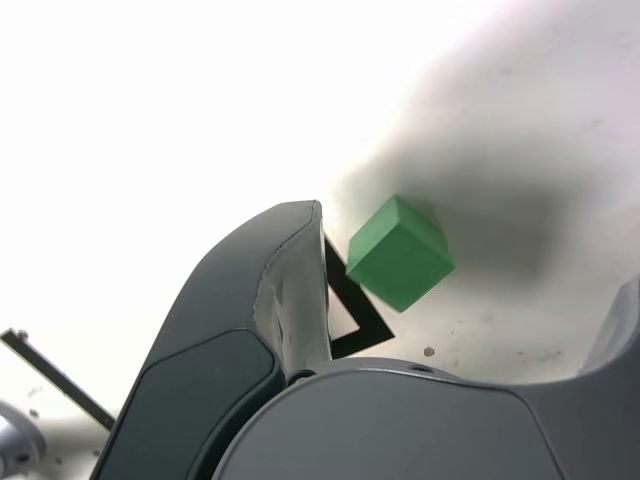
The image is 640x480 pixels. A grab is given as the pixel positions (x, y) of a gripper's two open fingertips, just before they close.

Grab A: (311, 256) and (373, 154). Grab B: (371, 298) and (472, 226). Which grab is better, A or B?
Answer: B

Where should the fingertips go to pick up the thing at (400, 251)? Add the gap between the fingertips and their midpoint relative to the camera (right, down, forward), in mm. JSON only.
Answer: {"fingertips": [[327, 241], [466, 248]], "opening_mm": 80, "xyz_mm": [46, 3, 227]}

